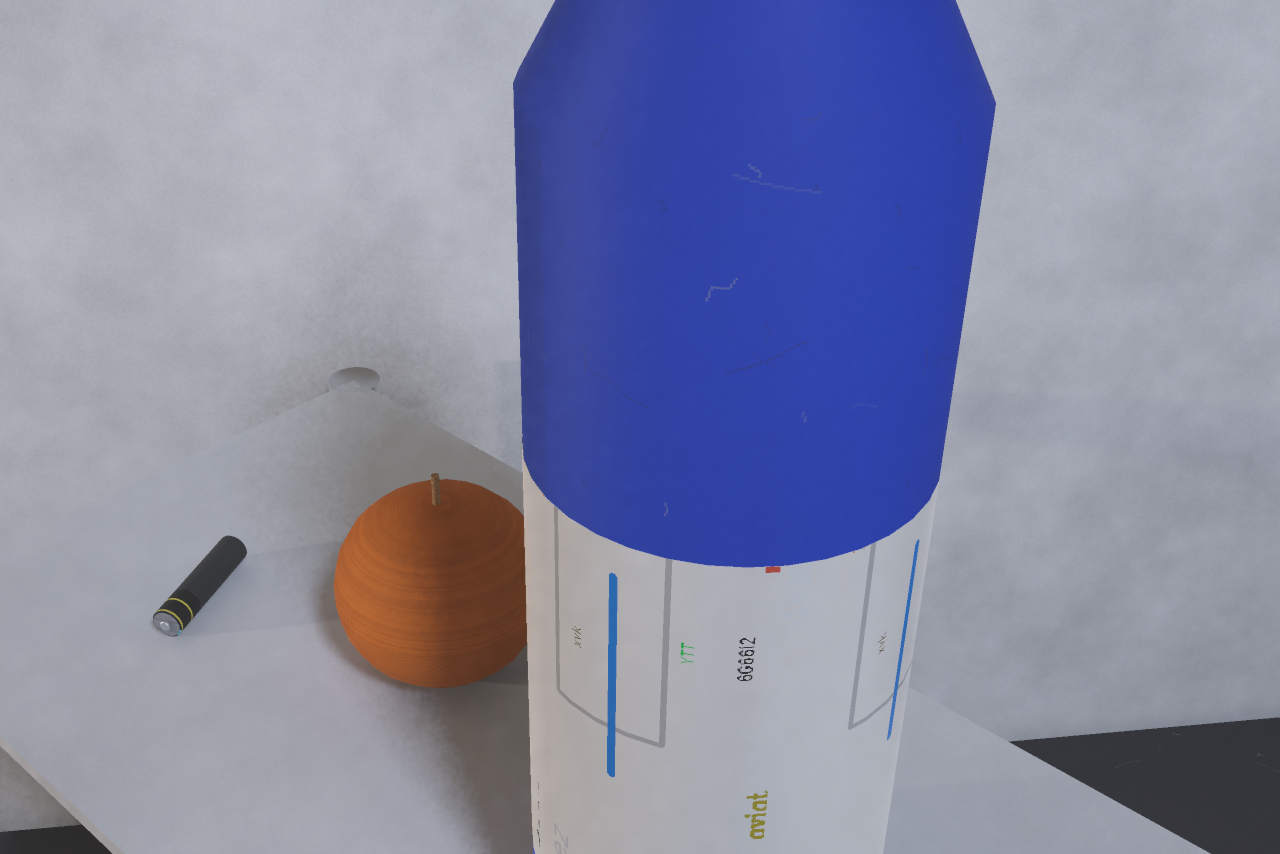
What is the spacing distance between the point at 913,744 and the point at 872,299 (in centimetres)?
24.1

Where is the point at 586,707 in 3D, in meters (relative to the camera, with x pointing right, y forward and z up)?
(-0.011, 0.317, -0.059)

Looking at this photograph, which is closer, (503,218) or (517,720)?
(517,720)

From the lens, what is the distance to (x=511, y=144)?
2.040ft

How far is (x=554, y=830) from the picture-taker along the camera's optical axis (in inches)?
13.76

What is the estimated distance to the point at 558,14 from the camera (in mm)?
264

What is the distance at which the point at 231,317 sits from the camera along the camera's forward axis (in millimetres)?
646

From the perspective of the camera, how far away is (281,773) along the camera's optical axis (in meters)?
0.448

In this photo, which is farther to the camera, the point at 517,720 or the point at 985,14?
the point at 985,14

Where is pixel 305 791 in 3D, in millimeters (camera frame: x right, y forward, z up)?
(-98, 442, -106)

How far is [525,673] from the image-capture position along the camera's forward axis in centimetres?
48.7

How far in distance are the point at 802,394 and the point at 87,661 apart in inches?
12.40

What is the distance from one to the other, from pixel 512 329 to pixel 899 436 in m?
0.404

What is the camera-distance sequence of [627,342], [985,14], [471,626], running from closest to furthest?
[627,342] → [471,626] → [985,14]

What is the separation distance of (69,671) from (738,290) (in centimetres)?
32.1

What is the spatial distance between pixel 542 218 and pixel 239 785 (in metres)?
0.247

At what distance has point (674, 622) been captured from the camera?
292mm

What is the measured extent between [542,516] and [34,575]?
0.292 metres

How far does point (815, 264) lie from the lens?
9.86 inches

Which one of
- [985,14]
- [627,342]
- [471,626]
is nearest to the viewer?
[627,342]

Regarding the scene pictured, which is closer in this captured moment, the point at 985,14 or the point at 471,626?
the point at 471,626

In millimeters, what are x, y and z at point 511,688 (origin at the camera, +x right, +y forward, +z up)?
(-41, 481, -83)

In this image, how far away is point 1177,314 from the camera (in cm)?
71.4
